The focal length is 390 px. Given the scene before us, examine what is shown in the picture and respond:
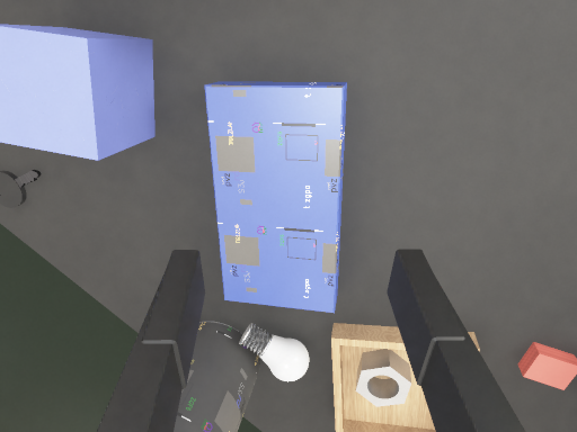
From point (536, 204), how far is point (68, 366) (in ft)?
2.102

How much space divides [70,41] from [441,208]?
0.201 meters

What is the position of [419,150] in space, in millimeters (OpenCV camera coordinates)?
(71, -35, 211)

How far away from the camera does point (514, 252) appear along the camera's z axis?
223 mm

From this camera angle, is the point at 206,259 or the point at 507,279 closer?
the point at 507,279

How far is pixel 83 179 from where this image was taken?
26.3 cm

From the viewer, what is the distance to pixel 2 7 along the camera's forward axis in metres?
0.227

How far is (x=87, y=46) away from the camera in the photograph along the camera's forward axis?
169 millimetres

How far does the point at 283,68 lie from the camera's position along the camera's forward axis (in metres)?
0.209

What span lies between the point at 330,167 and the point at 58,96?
0.438 ft

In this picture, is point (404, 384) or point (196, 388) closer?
point (196, 388)

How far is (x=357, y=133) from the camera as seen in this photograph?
0.704 feet

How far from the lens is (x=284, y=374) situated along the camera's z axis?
258 millimetres

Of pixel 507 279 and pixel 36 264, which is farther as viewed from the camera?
pixel 36 264

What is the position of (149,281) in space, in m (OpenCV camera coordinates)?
(-0.102, 0.048, 0.287)

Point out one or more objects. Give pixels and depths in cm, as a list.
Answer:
- box (278, 189): 21.3 cm
- key (15, 187): 27.3 cm
- bulb (277, 352): 26.0 cm
- nut (379, 386): 26.9 cm
- cube (74, 90): 17.9 cm
- can (216, 381): 24.1 cm

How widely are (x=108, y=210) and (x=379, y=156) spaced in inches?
7.22

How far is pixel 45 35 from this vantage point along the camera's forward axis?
17.1cm
